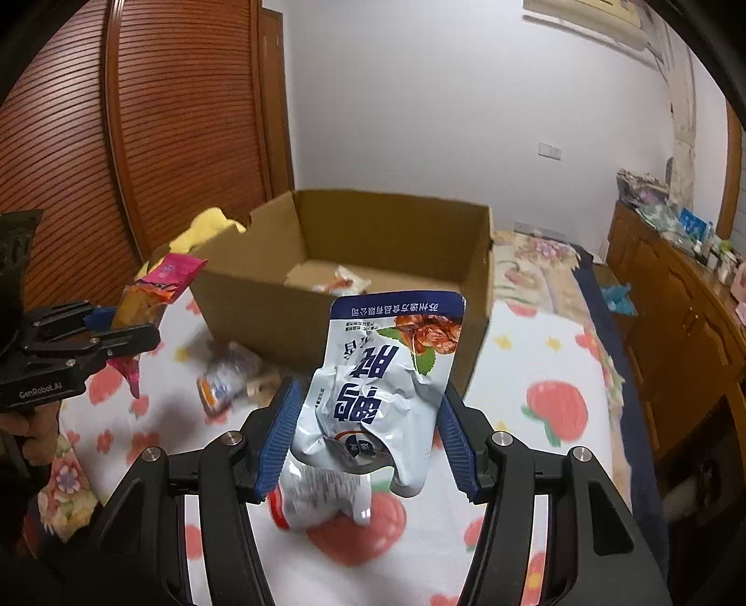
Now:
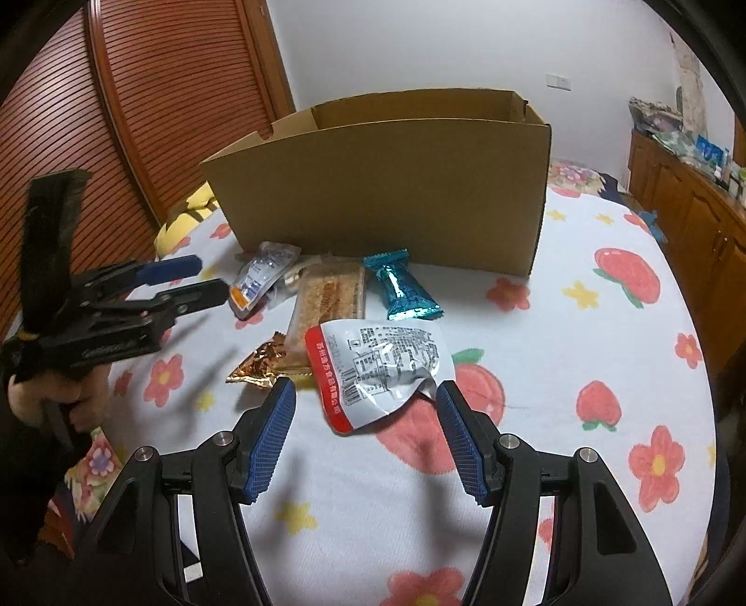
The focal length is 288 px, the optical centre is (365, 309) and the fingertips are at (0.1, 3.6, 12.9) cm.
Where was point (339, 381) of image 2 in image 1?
[282, 494]
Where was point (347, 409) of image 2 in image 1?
[287, 516]
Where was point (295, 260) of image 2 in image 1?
[256, 373]
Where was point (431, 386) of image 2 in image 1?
[349, 509]
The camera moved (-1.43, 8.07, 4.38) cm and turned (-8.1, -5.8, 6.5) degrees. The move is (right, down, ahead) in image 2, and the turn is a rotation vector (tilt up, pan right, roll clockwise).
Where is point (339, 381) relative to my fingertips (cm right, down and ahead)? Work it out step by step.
Same point in image 1: (282, 494)
Lens distortion: too large to triangulate
Depth by eye ~ 16.1 cm
Right of the camera = (x - centre x) * depth / focal length = (339 - 365) * 16.1 / 288 = -1.5 cm
Down from the camera = (y - centre y) * depth / focal length = (381 - 309) * 16.1 / 288 = 4.0 cm
Offset = (right, down, depth) - fingertips = (-1.5, 4.0, 16.1) - (0.1, 3.6, 12.9) = (-1.6, 0.4, 3.2) cm
If I closed now, would that point be between the fingertips? no
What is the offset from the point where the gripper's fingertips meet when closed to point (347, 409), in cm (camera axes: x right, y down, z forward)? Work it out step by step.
Same point in image 1: (287, 516)
Lens distortion: too large to triangulate
Depth by eye ~ 15.2 cm
Right of the camera ~ -1.0 cm
Down from the camera ~ 5.5 cm
Offset = (right, down, depth) - fingertips = (-1.0, 5.5, 15.2) - (0.1, 3.6, 12.9) = (-1.1, 1.9, 2.3) cm
If I closed now, would that point be between the fingertips? no
